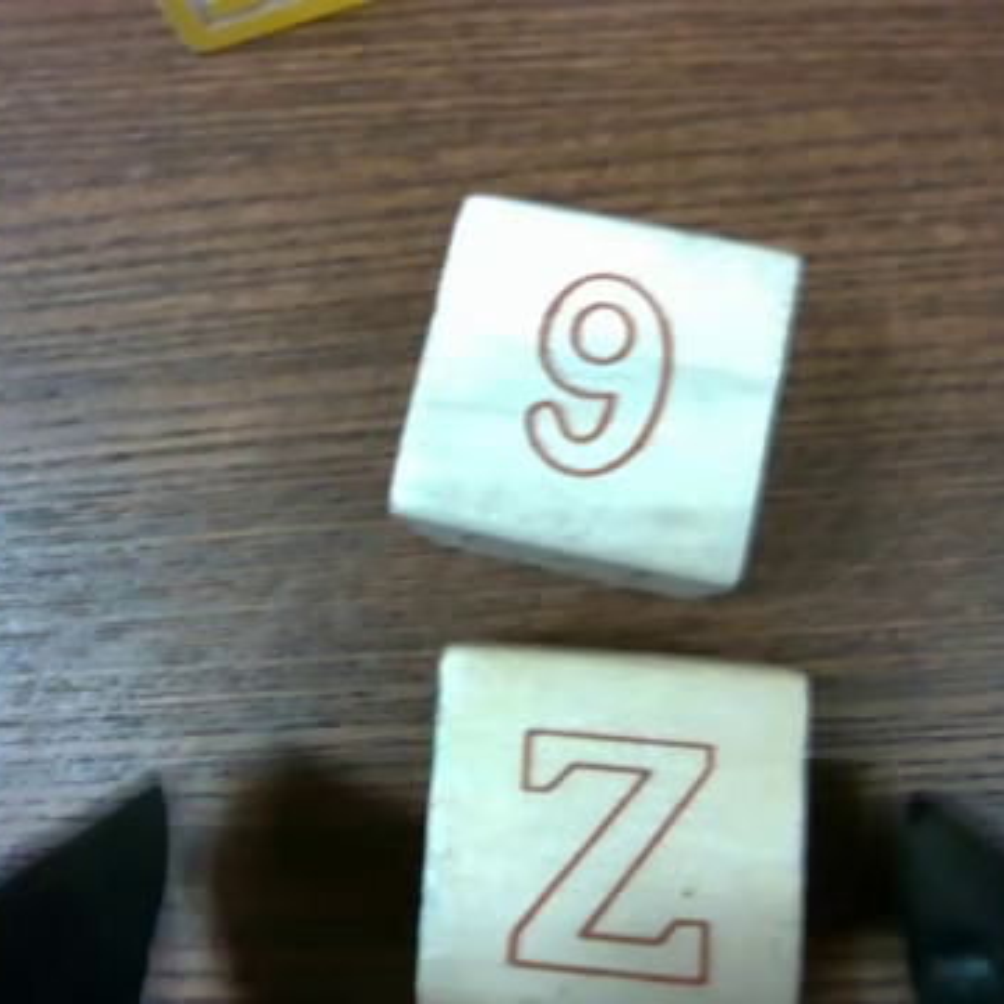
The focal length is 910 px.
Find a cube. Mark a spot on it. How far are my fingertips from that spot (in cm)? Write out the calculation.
Where the fingertips would meet: at (530, 831), depth ≈ 9.5 cm
Cube: at (606, 350), depth ≈ 7.9 cm
Ahead = object depth − fingertip depth = 7.9 − 9.5 = -1.6 cm
Right of the fingertips ≈ 0.7 cm
Down from the fingertips ≈ -4.8 cm
Straight-line distance = √(ahead² + right² + down²) = √((-1.6)² + 0.7² + (-4.8)²) = 5.1 cm
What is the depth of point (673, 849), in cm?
7.6
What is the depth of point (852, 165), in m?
0.113
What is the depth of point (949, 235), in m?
0.111
